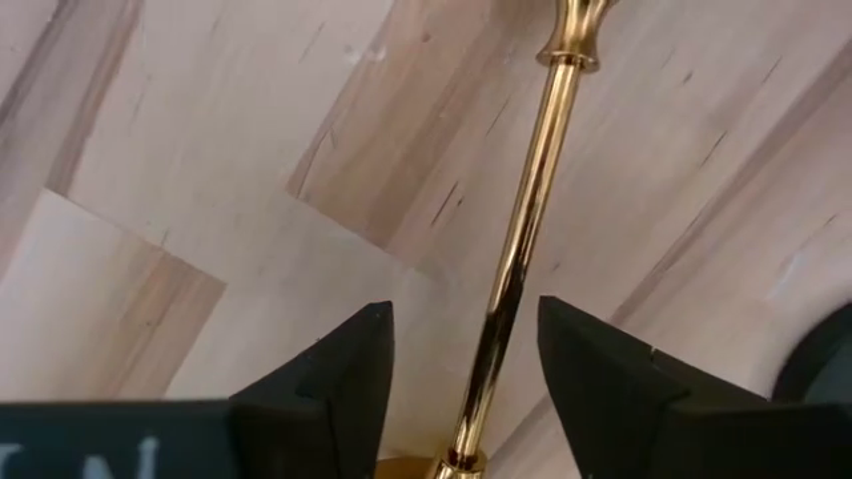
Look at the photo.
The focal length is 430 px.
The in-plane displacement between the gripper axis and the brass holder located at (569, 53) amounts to 0.015 m right and 0.061 m up.
